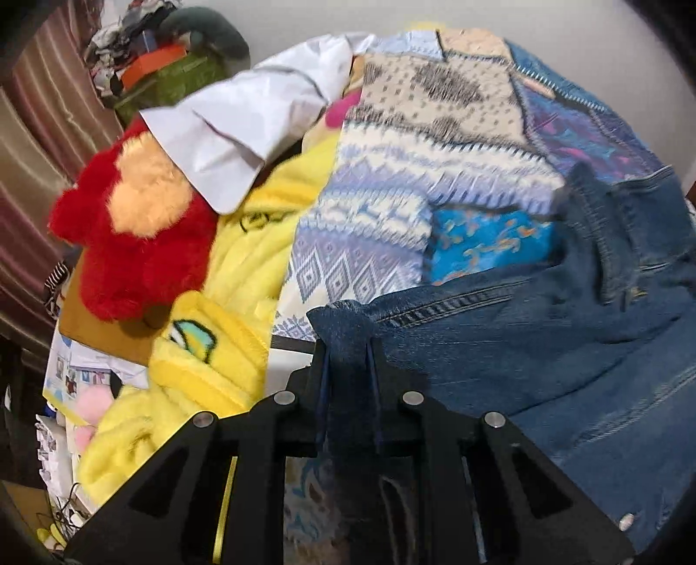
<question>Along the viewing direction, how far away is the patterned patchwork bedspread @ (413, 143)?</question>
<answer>22.8 cm.</answer>
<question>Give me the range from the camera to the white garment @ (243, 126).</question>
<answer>25.5 cm.</answer>
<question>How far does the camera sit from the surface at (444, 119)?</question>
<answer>24.9 cm.</answer>
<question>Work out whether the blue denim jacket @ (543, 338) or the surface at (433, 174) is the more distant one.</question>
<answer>The surface at (433, 174).</answer>
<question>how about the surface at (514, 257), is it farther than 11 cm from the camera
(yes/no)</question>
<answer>Yes.</answer>
